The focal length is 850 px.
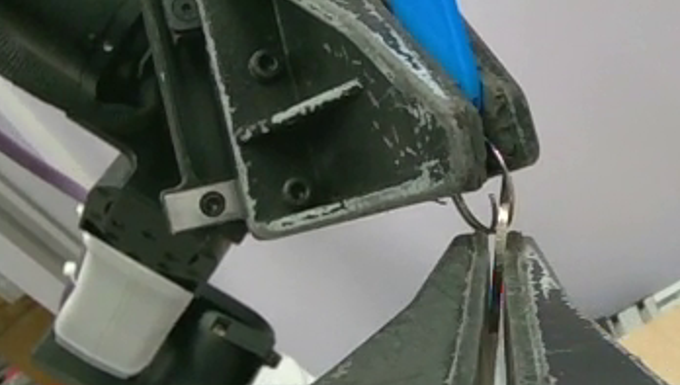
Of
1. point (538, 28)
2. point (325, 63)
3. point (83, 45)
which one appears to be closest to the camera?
point (325, 63)

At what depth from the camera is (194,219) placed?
20.7 cm

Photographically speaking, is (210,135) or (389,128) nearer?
(389,128)

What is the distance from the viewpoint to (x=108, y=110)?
1.012 ft

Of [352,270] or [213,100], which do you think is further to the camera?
[352,270]

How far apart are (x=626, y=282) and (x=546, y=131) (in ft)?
0.672

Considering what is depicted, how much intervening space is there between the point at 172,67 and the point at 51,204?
568mm

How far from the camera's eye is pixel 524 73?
715mm

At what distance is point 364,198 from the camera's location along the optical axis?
0.542ft

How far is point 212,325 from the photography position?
54.4 cm

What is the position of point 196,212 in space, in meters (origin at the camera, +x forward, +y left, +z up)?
(0.207, 0.032, -0.004)

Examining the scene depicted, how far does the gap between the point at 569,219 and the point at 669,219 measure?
10.2cm

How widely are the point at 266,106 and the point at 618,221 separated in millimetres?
669

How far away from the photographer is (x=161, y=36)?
0.212 metres

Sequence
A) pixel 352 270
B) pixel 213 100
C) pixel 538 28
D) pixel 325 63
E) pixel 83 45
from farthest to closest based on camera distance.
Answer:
pixel 352 270 → pixel 538 28 → pixel 83 45 → pixel 213 100 → pixel 325 63

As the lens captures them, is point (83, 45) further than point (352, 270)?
No

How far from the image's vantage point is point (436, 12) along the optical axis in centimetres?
14.2

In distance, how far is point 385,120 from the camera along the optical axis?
15.4 cm

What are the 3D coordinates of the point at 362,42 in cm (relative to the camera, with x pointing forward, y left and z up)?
(15.3, -0.4, 2.7)

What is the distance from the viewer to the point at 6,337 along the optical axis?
1217 mm

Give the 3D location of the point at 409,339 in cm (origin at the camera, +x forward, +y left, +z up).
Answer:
(9.6, -0.8, -1.6)

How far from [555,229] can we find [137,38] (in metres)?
0.592

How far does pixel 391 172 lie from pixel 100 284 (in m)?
0.320
